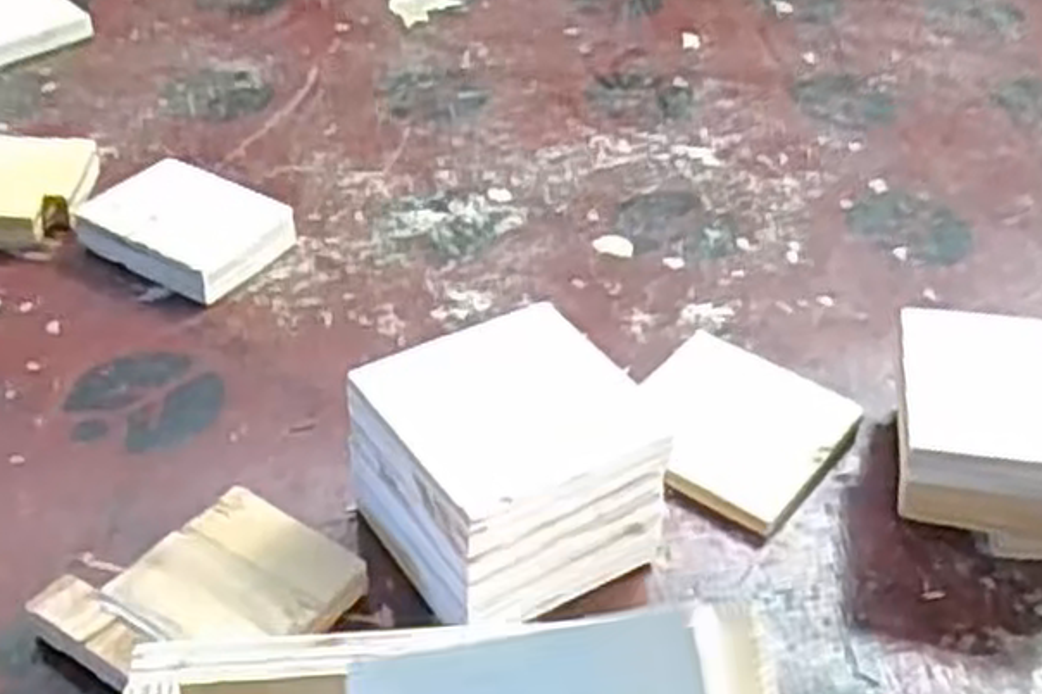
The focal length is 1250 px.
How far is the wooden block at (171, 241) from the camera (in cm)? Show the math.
Edges: (99, 193), (269, 266)
Real span ~ 9.5 cm
Apparent span = sqrt((269 - 99)**2 + (266 - 193)**2) = 185 px
Depth = focal length * real span / apparent span = 1250 * 9.5 / 185 = 64.2 cm
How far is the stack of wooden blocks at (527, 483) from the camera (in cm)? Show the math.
Edges: (347, 446), (670, 446)
Real span ~ 12.6 cm
Apparent span = 670 - 347 = 323 px
Depth = focal length * real span / apparent span = 1250 * 12.6 / 323 = 48.8 cm
